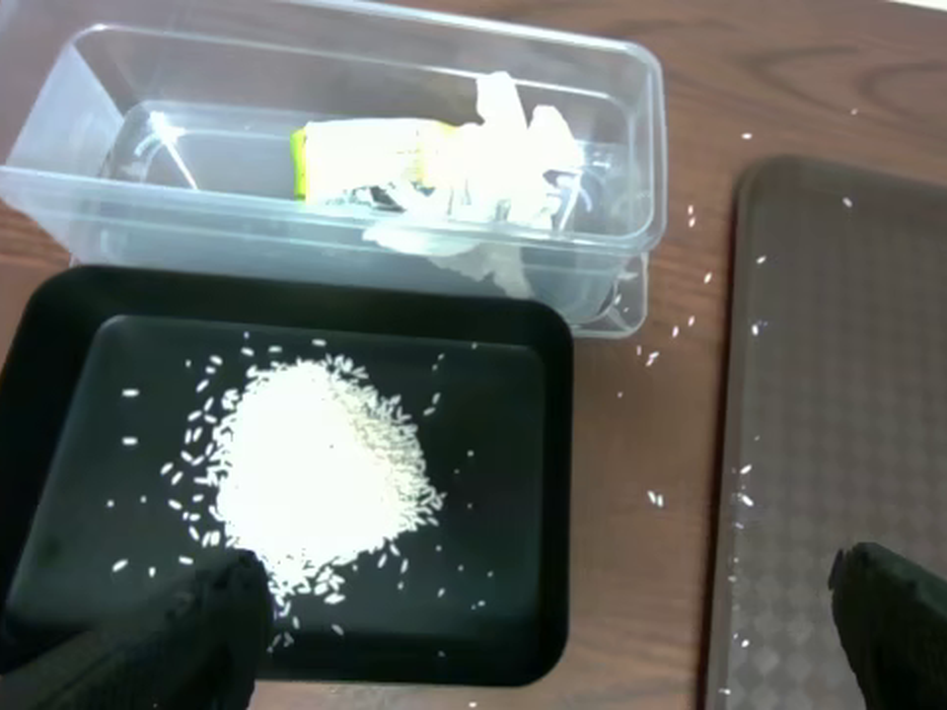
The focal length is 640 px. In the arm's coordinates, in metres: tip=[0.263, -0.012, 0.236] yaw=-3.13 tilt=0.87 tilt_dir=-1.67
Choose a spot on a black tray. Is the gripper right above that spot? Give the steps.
Black tray: pixel (18, 584)
Where the gripper would land: (474, 616)
Gap right in the image ~ -0.212 m
Gap up in the image ~ 0.009 m
Image right, in the arm's axes = (cos(yaw), sin(yaw)) = (cos(-3.13), sin(-3.13)) = (-1.000, -0.012)
Image up, in the arm's axes = (-sin(yaw), cos(yaw)) = (0.012, -1.000)
Move = gap right * image right + gap up * image up = -0.212 * (-1.000, -0.012) + 0.009 * (0.012, -1.000) = (0.212, -0.006) m
New position = tip + move = (0.263, -0.012) + (0.212, -0.006) = (0.475, -0.018) m
Distance to move = sqrt(0.212**2 + (-0.006)**2) = 0.212 m
Lined up (within 0.02 m)? 0.212 >= 0.02, so no
